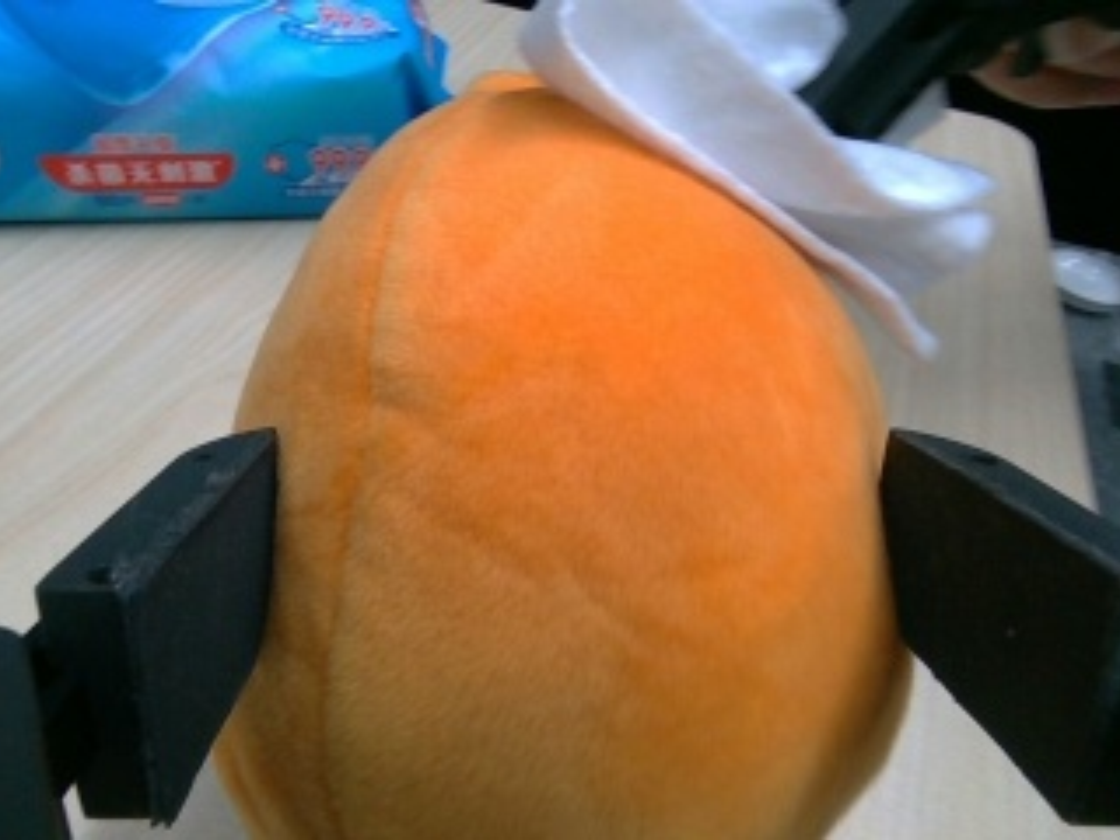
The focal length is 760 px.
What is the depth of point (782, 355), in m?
0.08
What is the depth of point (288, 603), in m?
0.08
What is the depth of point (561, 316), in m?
0.08
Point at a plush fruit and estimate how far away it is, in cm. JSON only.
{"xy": [575, 488], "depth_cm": 7.5}
